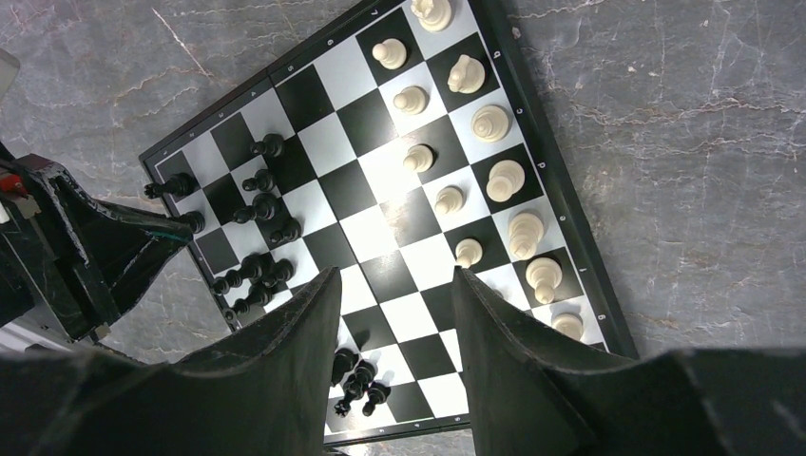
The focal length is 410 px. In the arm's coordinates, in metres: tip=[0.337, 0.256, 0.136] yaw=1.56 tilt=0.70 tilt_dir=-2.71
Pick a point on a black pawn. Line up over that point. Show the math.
Black pawn: pixel (267, 147)
Going straight down, the gripper lands at: (456, 214)
Error right in the image ≈ -0.125 m
Error up in the image ≈ 0.038 m
Image right, in the arm's axes = (cos(yaw), sin(yaw)) = (cos(1.56), sin(1.56)) = (0.011, 1.000)
Image up, in the arm's axes = (-sin(yaw), cos(yaw)) = (-1.000, 0.011)
Move = error right · image right + error up · image up = -0.125 · (0.011, 1.000) + 0.038 · (-1.000, 0.011) = (-0.039, -0.125) m
Target = tip + move = (0.337, 0.256) + (-0.039, -0.125) = (0.298, 0.131) m
Distance to move = √((-0.039)² + (-0.125)²) = 0.131 m
Lined up before moving (within 0.02 m)? 0.131 ≥ 0.02, so no
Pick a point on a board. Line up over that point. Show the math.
Board: pixel (317, 99)
Going straight down, the gripper lands at: (456, 214)
Error right in the image ≈ -0.089 m
Error up in the image ≈ 0.067 m
Image right, in the arm's axes = (cos(yaw), sin(yaw)) = (cos(1.56), sin(1.56)) = (0.011, 1.000)
Image up, in the arm's axes = (-sin(yaw), cos(yaw)) = (-1.000, 0.011)
Move = error right · image right + error up · image up = -0.089 · (0.011, 1.000) + 0.067 · (-1.000, 0.011) = (-0.068, -0.088) m
Target = tip + move = (0.337, 0.256) + (-0.068, -0.088) = (0.269, 0.168) m
Distance to move = √((-0.068)² + (-0.088)²) = 0.111 m
Lined up before moving (within 0.02 m)? 0.111 ≥ 0.02, so no
